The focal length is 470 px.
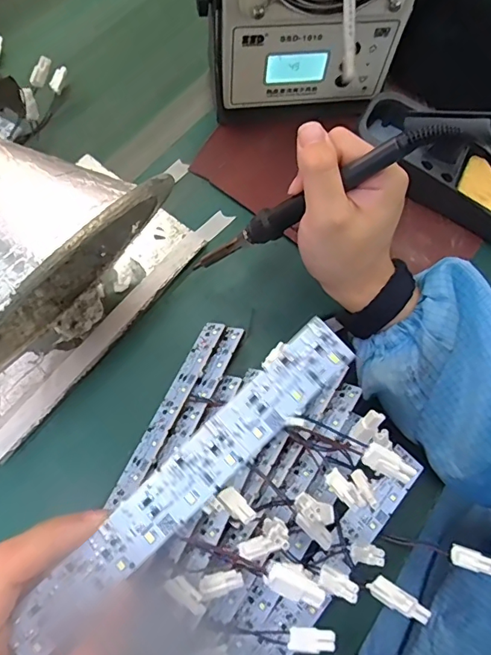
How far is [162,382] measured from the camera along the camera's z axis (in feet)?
1.182

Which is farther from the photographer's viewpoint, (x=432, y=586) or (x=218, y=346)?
(x=432, y=586)

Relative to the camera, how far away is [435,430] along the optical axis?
13.09 inches

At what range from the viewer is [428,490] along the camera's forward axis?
0.349 meters

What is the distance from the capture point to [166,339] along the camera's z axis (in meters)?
0.370

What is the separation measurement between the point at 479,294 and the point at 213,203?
0.755 feet

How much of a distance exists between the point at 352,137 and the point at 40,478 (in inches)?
12.08

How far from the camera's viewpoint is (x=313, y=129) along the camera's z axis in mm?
270

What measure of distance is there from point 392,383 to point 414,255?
0.497 ft

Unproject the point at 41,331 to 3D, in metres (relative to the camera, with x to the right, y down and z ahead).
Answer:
(-0.145, 0.002, 0.338)

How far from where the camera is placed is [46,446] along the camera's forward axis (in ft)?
1.131

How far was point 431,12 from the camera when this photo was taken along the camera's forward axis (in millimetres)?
384

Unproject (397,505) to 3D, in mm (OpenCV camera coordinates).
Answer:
(106, 124, 343)

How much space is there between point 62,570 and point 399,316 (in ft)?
0.780

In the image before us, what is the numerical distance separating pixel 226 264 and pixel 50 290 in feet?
0.452

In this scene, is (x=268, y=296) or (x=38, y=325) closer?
(x=38, y=325)

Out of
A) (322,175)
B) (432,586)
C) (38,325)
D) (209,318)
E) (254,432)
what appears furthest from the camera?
(432,586)

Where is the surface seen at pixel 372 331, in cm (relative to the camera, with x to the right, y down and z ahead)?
(8.9, 0.2, 33.2)

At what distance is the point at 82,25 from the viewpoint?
501 mm

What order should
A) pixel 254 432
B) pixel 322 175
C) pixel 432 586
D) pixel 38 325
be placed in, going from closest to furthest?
pixel 254 432
pixel 322 175
pixel 38 325
pixel 432 586

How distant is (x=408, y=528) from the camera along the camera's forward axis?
34.3 centimetres

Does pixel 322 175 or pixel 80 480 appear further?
pixel 80 480

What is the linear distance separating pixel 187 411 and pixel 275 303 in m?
0.111
